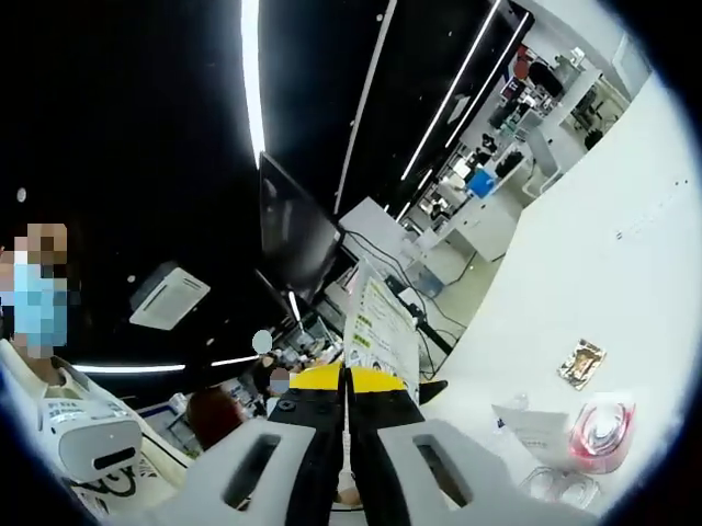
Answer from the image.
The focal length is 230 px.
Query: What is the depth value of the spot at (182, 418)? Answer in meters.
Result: Looks like 3.288 m.
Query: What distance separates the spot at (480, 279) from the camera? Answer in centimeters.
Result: Looks like 257.6 cm.
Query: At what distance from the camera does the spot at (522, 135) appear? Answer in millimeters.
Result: I'd estimate 2514 mm.
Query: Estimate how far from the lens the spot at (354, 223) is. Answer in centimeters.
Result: Around 434.7 cm.
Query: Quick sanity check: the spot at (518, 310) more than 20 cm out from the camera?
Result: Yes
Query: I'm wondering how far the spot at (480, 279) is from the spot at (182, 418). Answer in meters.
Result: roughly 6.246 m
